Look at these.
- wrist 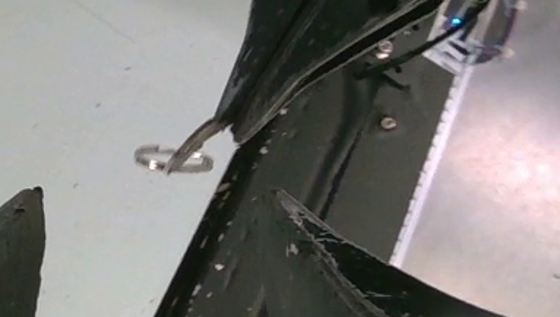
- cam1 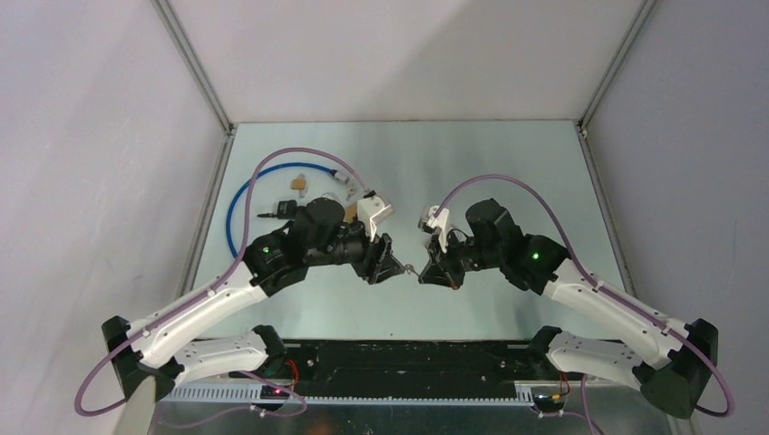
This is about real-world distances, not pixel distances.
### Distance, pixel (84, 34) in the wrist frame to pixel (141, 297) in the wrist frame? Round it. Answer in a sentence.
The actual distance between pixel (84, 34) in the wrist frame and pixel (141, 297) in the wrist frame is close to 17 centimetres.

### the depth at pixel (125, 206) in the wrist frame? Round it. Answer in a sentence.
The distance between the lens and pixel (125, 206) in the wrist frame is 38 centimetres.

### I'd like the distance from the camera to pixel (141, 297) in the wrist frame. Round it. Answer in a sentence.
Pixel (141, 297) in the wrist frame is at a depth of 38 centimetres.

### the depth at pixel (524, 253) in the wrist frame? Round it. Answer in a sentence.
The depth of pixel (524, 253) in the wrist frame is 53 centimetres.

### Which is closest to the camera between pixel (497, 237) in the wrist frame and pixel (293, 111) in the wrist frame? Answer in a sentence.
Looking at pixel (497, 237) in the wrist frame and pixel (293, 111) in the wrist frame, what sits nearer the lens is pixel (293, 111) in the wrist frame.

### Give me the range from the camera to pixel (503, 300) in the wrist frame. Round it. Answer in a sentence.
Along the camera's viewing axis, pixel (503, 300) in the wrist frame is 51 centimetres out.

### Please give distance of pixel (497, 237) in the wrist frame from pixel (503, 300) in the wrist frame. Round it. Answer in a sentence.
The Euclidean distance from pixel (497, 237) in the wrist frame to pixel (503, 300) in the wrist frame measures 5 centimetres.

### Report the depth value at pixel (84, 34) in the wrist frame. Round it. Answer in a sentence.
The camera sees pixel (84, 34) in the wrist frame at a depth of 38 centimetres.

